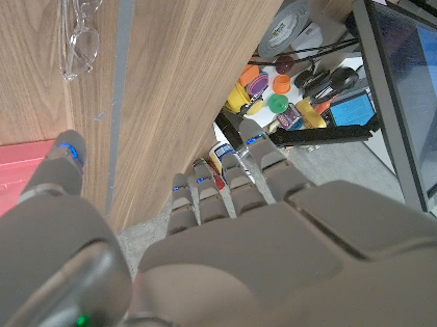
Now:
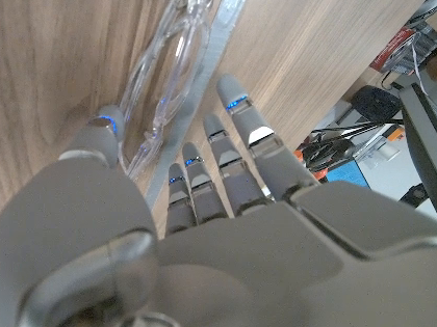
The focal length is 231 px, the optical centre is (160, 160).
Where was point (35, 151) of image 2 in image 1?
[29, 35]
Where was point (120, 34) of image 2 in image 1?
out of view
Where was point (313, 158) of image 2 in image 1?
[307, 85]
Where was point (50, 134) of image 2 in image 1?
[35, 24]
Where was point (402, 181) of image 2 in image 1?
hidden
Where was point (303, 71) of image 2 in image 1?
out of view
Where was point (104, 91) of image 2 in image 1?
out of view
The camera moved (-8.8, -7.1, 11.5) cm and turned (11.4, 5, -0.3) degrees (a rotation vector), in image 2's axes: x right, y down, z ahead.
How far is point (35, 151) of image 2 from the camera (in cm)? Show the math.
In image 1: (29, 35)
Lens distortion: small, but non-square pixels can throw off triangulation
Estimated depth ≈ 14.4 cm
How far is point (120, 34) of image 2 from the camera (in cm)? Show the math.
In image 1: out of view, so can't triangulate
Estimated depth ≈ 12.0 cm
